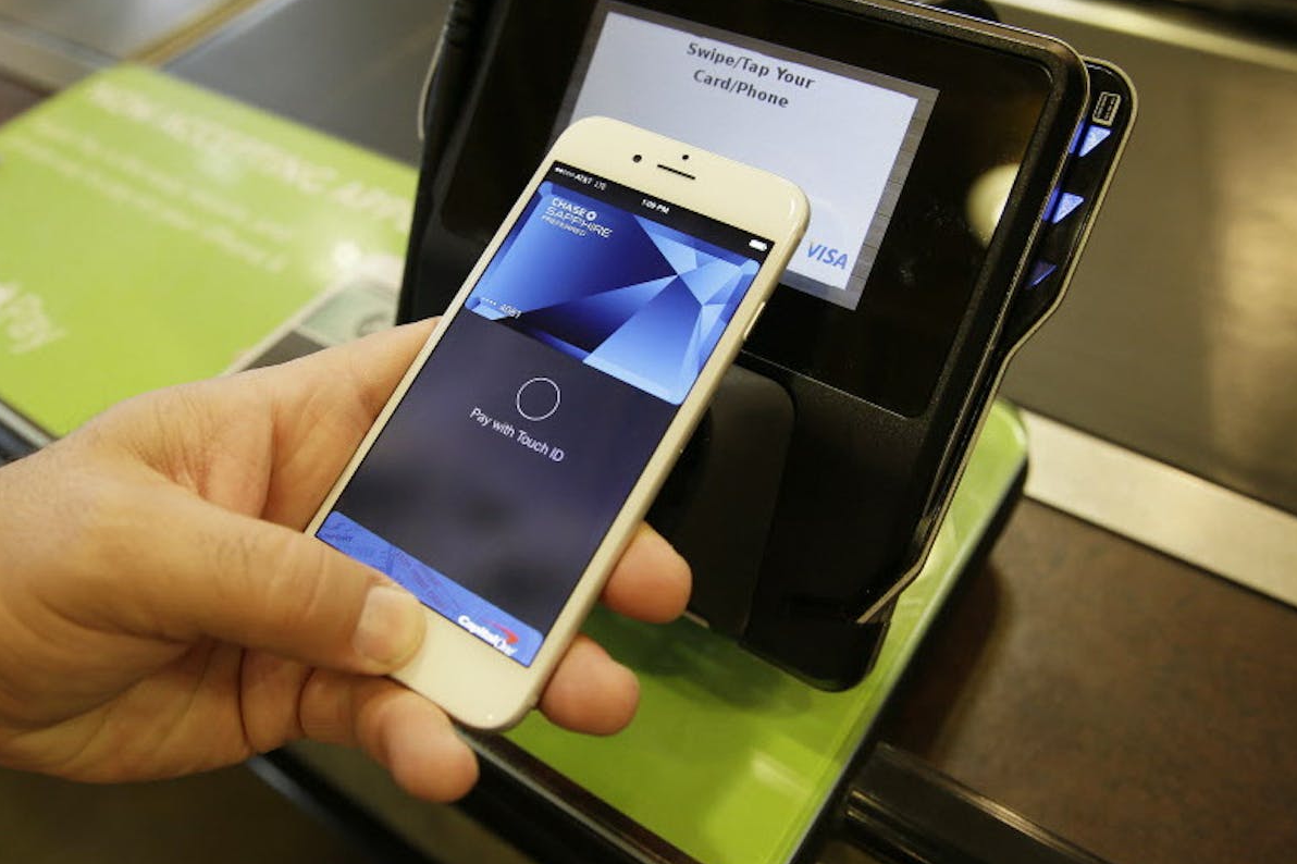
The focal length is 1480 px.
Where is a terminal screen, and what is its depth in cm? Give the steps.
Position in the image: (764, 126)
Edges: (591, 27), (898, 197)
Size in the image = √((898 − 591)² + (197 − 27)²) = 351 px
Actual size ≈ 8.8 cm
Distance = focal length × actual size / size in the image = 1480 × 8.8 / 351 = 37.1 cm
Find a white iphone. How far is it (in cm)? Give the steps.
Position in the image: (559, 402)
Edges: (402, 680), (699, 150)
Size in the image = √((699 − 402)² + (680 − 150)²) = 608 px
Actual size ≈ 14.9 cm
Distance = focal length × actual size / size in the image = 1480 × 14.9 / 608 = 36.3 cm
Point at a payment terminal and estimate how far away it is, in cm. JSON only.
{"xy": [865, 280], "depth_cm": 35.4}
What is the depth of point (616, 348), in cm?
36.4
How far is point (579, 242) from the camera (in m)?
0.379
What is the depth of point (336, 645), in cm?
33.1
